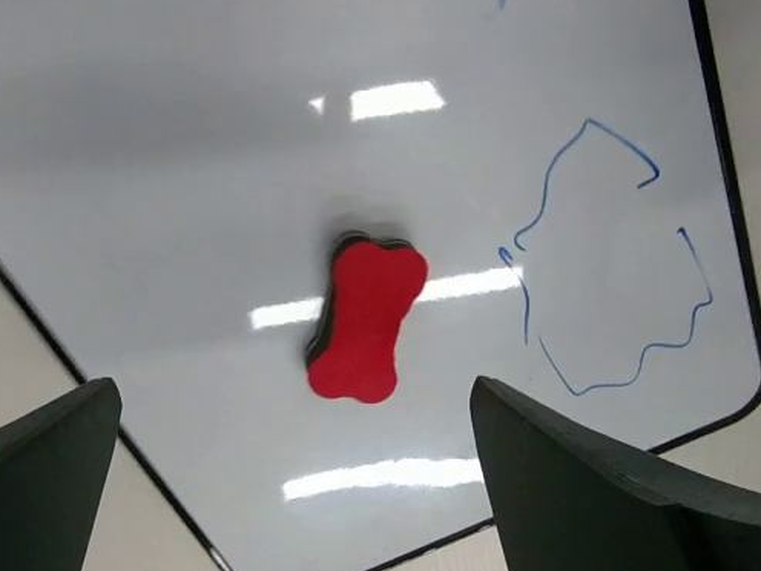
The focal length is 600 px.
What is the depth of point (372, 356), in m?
0.268
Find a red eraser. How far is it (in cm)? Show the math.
Position in the image: (376, 273)
Edges: (344, 396), (386, 240)
Apparent span = √((386 - 344)² + (396 - 240)²) = 162 px
True span ≈ 7.2 cm
Distance = focal length × true span / apparent span = 600 × 7.2 / 162 = 26.7 cm
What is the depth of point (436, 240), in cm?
26.6
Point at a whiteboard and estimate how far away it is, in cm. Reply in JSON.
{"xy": [158, 123], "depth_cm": 24.1}
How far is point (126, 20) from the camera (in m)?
0.226
